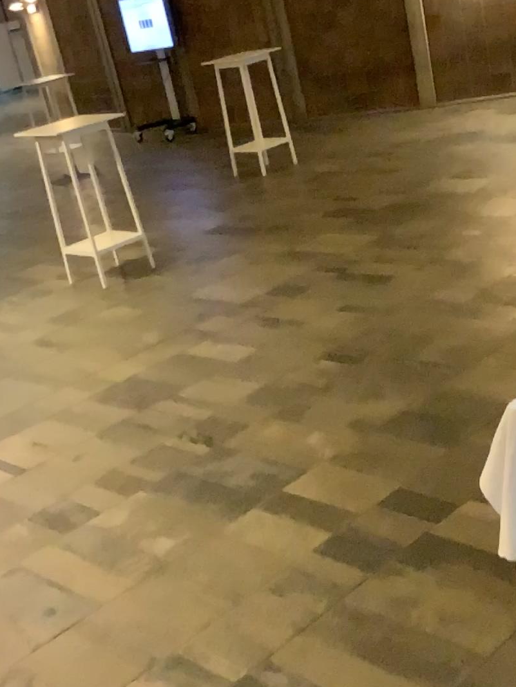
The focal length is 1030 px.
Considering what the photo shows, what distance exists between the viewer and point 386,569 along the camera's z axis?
3.51 meters

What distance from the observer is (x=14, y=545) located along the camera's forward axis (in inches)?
169

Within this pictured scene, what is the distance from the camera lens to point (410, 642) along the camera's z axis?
10.2 ft

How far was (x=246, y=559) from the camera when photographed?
378cm

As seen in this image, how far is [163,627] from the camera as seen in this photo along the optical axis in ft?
11.4

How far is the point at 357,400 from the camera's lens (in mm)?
4846

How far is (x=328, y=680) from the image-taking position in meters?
3.01

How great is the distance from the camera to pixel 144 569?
3862 millimetres
